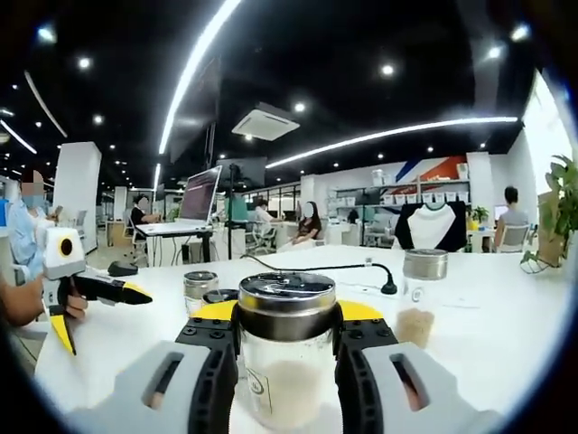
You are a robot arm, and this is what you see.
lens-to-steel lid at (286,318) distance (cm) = 8
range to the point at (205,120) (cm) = 57
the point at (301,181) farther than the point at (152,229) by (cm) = 520
